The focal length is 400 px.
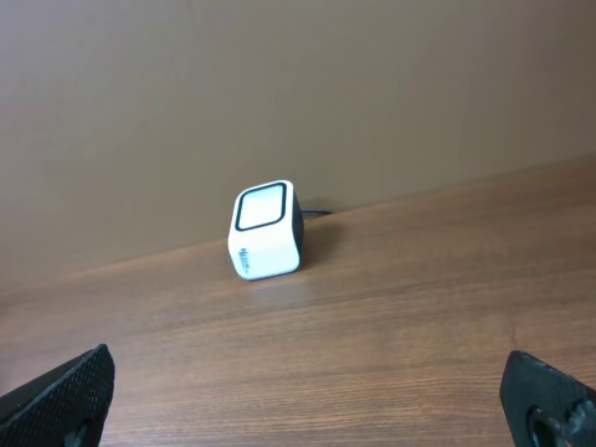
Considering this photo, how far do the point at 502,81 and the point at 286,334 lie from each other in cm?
41.9

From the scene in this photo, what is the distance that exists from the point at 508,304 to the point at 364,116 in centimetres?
32.3

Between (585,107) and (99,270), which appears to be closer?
(585,107)

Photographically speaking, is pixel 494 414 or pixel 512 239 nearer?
pixel 494 414

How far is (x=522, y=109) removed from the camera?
52.5 cm

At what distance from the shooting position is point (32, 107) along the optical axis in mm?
639

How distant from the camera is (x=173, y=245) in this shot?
721 millimetres

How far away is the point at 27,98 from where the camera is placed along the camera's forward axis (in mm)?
634

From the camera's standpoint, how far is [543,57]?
1.615ft

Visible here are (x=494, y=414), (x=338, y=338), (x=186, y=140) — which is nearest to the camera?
(x=494, y=414)

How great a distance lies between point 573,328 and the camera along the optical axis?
0.995 feet

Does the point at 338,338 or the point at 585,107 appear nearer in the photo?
the point at 338,338

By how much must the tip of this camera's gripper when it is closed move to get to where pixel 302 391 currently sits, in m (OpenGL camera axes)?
(0.002, -0.107, -0.244)

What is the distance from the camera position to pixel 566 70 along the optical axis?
494 millimetres

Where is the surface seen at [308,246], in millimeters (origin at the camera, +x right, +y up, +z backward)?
(15, -32, -570)

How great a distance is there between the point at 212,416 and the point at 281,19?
18.42 inches

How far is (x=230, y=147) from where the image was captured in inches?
24.29

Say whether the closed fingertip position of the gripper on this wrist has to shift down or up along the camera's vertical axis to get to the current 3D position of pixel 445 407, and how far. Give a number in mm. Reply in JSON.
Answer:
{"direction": "down", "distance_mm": 96}

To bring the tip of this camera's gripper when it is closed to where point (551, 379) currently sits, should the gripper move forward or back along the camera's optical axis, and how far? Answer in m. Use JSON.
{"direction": "back", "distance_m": 0.019}

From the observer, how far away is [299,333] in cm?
40.6

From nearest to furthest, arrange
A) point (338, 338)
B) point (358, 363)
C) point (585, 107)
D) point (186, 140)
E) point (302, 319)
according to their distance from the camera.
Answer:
point (358, 363)
point (338, 338)
point (302, 319)
point (585, 107)
point (186, 140)

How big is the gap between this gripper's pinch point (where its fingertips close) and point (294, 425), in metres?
0.248

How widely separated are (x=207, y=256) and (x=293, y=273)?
19.5cm

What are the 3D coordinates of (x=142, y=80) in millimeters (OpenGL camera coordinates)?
(-227, 209, -590)

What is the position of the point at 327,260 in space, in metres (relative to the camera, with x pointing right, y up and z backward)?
(0.038, -0.047, -0.518)

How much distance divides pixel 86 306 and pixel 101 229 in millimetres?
154

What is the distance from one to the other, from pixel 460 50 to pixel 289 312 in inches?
15.30
